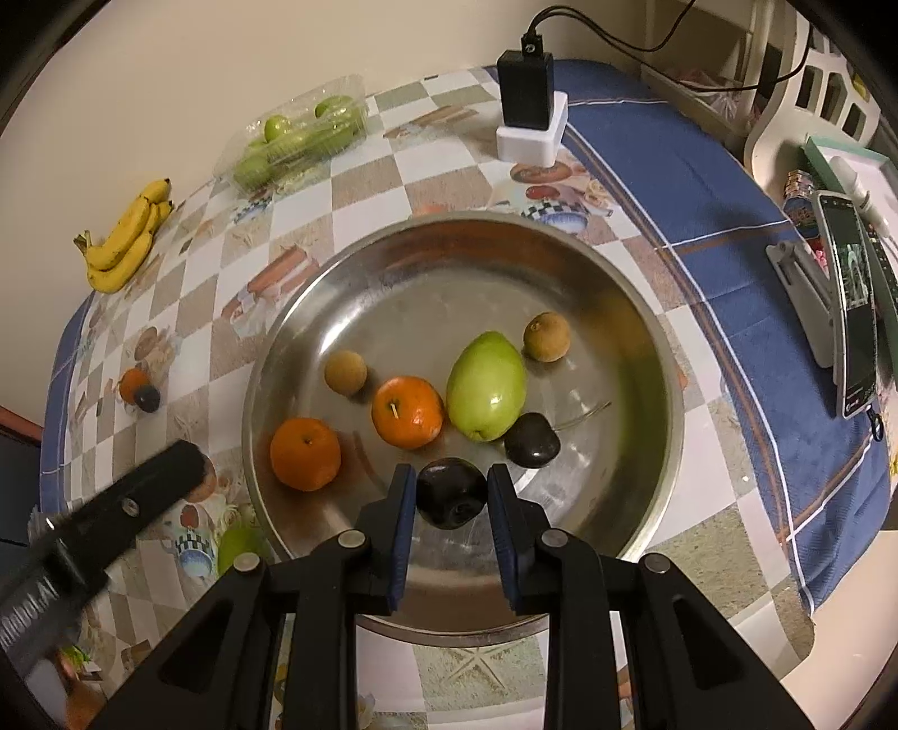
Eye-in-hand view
Prompt: depth of the white block @ (519, 145)
Response: 226 mm

Prompt: The dark fruit @ (450, 485) — depth?
Response: 117 mm

Prompt: For this photo, is the steel bowl @ (419, 287) or the green fruit @ (488, 378) closer to the camera?
Response: the green fruit

Prompt: Determine the physical width of the green fruit @ (488, 378).
Response: 38 mm

